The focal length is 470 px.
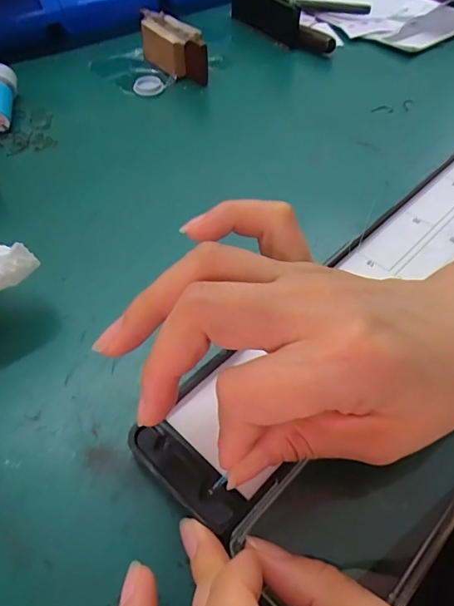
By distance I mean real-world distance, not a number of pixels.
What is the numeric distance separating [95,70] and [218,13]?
0.142 m

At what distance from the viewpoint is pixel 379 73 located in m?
0.429

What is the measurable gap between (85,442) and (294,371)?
4.01 inches

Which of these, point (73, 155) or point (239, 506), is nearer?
point (239, 506)

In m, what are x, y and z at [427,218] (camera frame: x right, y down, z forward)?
(0.122, -0.051, 0.284)

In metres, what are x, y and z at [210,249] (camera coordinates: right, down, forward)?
(-0.006, -0.019, 0.163)

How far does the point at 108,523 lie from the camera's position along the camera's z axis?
174 millimetres

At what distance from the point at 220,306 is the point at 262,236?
0.047m

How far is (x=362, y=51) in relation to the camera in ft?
1.416

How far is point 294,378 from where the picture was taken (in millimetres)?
140

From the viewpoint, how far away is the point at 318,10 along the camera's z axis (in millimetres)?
455

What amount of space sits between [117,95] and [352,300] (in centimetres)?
31.3

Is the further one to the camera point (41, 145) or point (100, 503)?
point (41, 145)

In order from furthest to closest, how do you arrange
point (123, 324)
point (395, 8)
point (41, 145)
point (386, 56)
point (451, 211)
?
point (395, 8) → point (386, 56) → point (41, 145) → point (451, 211) → point (123, 324)

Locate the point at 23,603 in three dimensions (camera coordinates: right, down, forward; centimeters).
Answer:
(-6.9, 10.3, 15.7)

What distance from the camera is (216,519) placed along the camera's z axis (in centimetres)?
16.7

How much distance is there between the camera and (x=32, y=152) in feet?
1.082

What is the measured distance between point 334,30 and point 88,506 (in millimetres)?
468

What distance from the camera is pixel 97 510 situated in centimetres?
17.6

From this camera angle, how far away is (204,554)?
0.153 meters

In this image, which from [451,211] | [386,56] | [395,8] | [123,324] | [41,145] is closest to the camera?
[123,324]

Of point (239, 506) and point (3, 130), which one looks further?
point (3, 130)

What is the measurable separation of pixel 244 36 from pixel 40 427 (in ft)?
1.358
